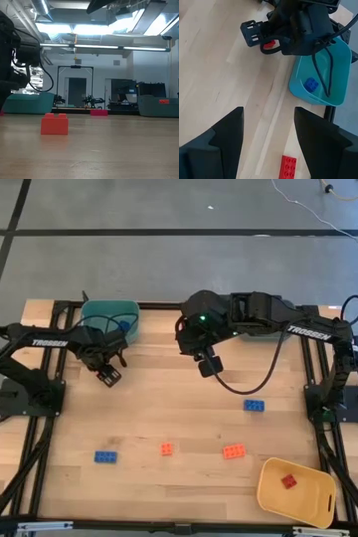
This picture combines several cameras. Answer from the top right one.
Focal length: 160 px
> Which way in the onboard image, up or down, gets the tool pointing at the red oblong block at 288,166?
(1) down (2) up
(1) down
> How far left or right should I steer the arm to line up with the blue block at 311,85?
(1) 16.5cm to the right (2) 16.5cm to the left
(1) 16.5cm to the right
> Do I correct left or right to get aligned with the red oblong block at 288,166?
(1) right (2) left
(1) right
